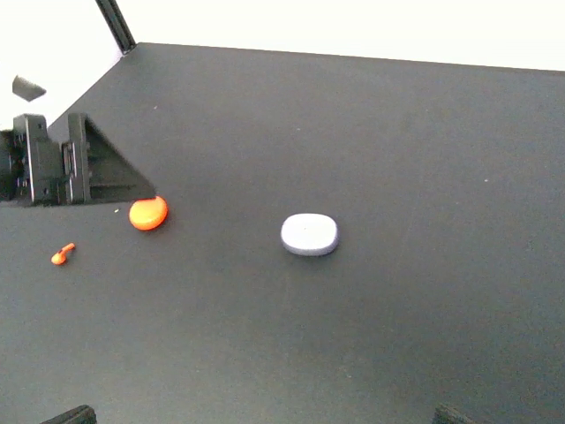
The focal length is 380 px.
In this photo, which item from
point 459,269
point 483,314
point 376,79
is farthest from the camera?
point 376,79

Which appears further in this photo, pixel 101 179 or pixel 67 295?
pixel 67 295

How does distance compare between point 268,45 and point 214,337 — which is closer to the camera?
point 214,337

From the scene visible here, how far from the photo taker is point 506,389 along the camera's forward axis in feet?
1.05

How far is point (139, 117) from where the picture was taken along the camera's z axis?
2.108 feet

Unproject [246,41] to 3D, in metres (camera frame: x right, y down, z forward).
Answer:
(-0.071, -0.333, 0.740)

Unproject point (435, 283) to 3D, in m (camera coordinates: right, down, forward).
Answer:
(0.149, 0.070, 0.385)

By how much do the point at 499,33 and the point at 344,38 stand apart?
0.23m

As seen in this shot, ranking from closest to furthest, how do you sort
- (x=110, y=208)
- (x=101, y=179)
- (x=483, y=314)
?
(x=101, y=179), (x=483, y=314), (x=110, y=208)

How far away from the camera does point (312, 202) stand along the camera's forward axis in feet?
1.54

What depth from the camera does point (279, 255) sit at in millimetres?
430

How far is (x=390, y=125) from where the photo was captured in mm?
531

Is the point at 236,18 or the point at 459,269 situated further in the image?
the point at 236,18

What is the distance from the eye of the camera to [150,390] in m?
0.36

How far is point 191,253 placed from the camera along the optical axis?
44.9cm

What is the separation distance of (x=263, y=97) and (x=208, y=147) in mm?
132

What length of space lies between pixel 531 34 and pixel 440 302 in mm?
422

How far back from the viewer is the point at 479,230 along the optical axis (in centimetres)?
41.4

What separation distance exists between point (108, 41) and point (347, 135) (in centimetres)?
63.2

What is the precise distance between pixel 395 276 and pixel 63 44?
2.516ft

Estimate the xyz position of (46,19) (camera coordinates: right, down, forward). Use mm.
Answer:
(-452, -368, 694)

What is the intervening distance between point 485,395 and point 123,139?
582 mm

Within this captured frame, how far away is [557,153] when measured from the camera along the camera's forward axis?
465mm
